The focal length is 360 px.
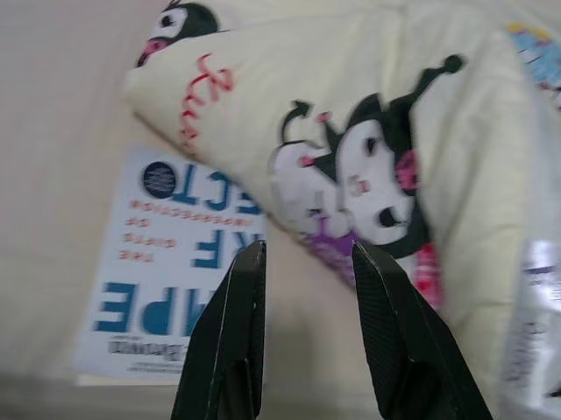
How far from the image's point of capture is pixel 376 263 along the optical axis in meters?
0.094

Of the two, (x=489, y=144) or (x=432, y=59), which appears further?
(x=432, y=59)

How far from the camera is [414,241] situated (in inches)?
11.14

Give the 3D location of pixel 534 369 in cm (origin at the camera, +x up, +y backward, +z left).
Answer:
(-10.0, -21.3, -15.2)

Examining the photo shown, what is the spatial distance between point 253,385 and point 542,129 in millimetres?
279

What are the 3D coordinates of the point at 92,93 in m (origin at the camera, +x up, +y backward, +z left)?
(0.142, -0.455, 0.241)

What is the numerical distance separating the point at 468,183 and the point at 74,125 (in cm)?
42.7

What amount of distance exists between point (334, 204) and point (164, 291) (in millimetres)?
162

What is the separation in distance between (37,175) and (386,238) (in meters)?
0.370

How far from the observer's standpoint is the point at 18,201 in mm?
370

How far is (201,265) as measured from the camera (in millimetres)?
324

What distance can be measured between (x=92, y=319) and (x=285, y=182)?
190mm

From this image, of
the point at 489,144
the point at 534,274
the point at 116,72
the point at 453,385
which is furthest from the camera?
the point at 116,72

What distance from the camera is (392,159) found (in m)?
0.307

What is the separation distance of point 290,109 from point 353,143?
65 millimetres

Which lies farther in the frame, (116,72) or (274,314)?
(116,72)

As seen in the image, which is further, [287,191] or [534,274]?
[287,191]

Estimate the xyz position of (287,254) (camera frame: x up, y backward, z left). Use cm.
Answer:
(-5.0, -35.9, -0.8)

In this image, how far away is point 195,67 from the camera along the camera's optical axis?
34.9 centimetres

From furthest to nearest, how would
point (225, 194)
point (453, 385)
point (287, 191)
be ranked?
point (225, 194) → point (287, 191) → point (453, 385)

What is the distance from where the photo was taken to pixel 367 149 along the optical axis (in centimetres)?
30.2

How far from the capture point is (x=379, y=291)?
0.088 metres

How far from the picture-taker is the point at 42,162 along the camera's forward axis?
1.302 feet
